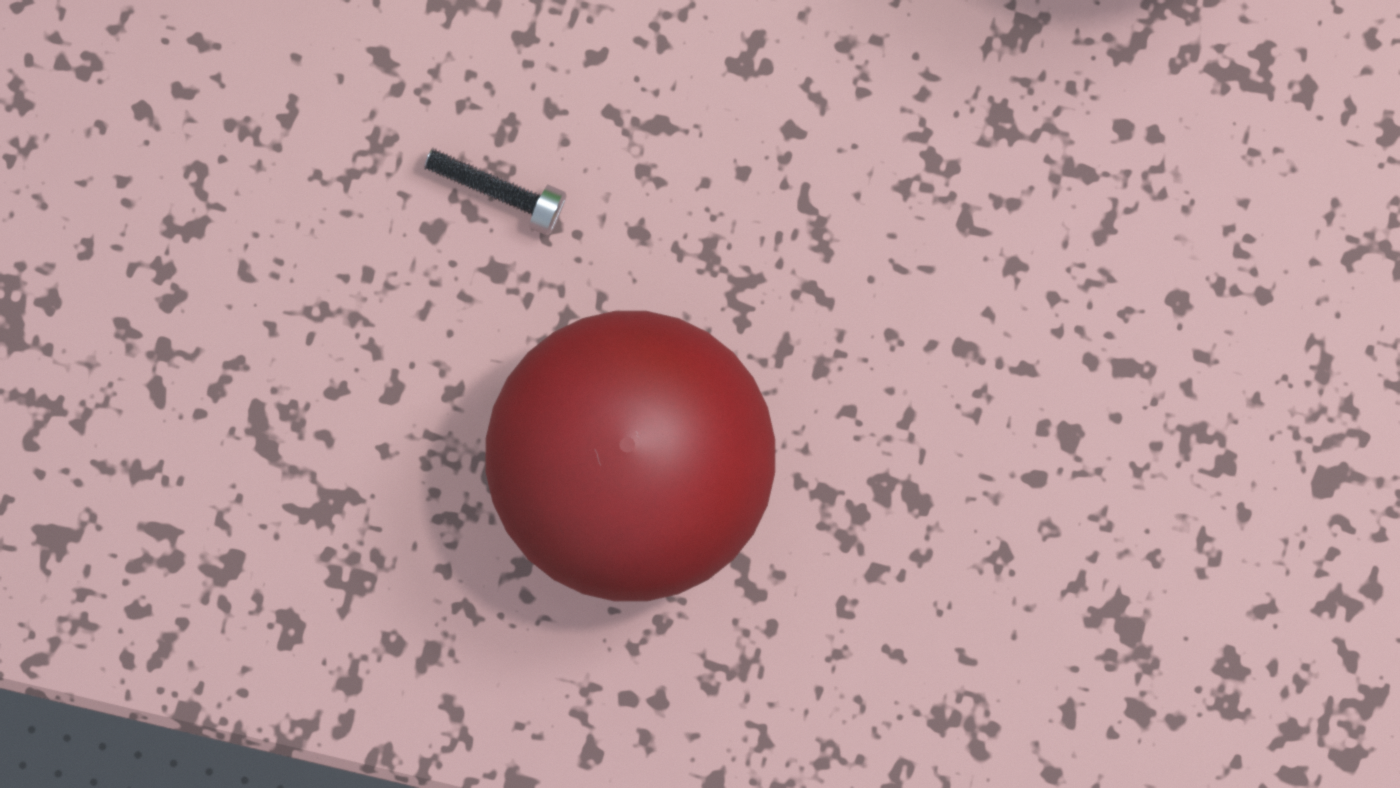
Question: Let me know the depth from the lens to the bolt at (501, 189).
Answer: In this image, the depth of the bolt at (501, 189) is roughly 109.9 cm.

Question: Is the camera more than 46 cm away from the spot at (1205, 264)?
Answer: yes

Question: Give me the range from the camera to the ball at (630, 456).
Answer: Relative to the camera, the ball at (630, 456) sits at a depth of 104.4 cm.

